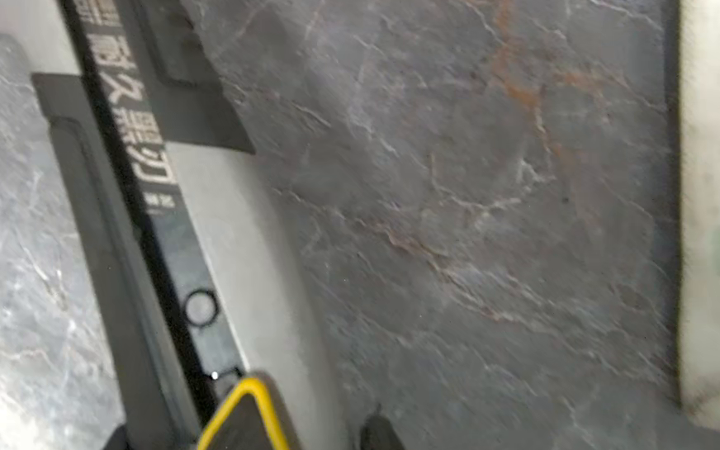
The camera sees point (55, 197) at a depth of 12.3 cm.
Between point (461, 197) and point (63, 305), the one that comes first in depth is point (63, 305).
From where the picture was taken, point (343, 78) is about 14.5 cm away.
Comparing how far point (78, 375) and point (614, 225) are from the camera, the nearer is point (78, 375).
